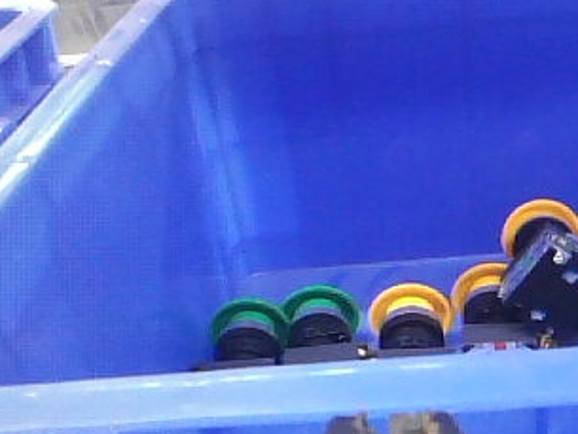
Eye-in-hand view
If I'm looking through this camera, how far away is the crate @ (402, 395)?
[A] 31 cm [B] 5 cm [C] 9 cm [D] 17 cm
-> D
Answer this for the image: the spot at (237, 93) closer to the camera than the spot at (144, 103)?
[A] Yes [B] No
-> B
Which is the more faraway one, the spot at (201, 402) or the spot at (300, 18)?
[A] the spot at (300, 18) [B] the spot at (201, 402)
-> A
What's the distance from my viewpoint to the spot at (525, 21)?
[A] 29 cm [B] 44 cm
-> B
From the camera, how far is the spot at (381, 154)?
[A] 102 cm [B] 23 cm [C] 48 cm
-> C
